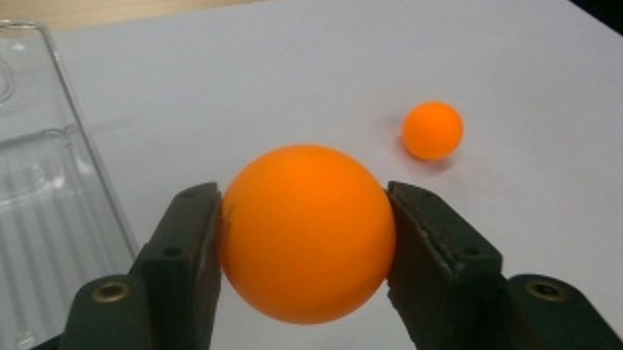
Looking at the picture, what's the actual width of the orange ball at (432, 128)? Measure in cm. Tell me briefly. Close to 3.8 cm.
